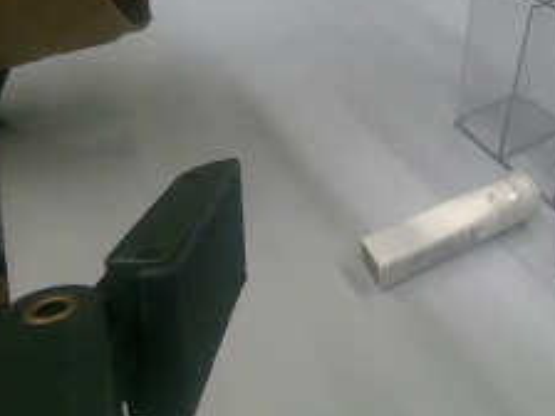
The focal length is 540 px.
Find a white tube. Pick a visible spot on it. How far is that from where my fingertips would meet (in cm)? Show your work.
Where the fingertips would meet: at (387, 194), depth ≈ 11.2 cm
White tube: at (437, 234), depth ≈ 24.4 cm
Forward = object depth - fingertip depth = 24.4 - 11.2 = 13.2 cm
Right of the fingertips ≈ 3.3 cm
Down from the fingertips ≈ 2.6 cm
Total distance = √(forward² + right² + down²) = √(13.2² + 3.3² + 2.6²) = 13.9 cm
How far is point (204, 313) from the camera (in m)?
0.077
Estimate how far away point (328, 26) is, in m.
0.426
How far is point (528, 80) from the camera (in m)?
0.263
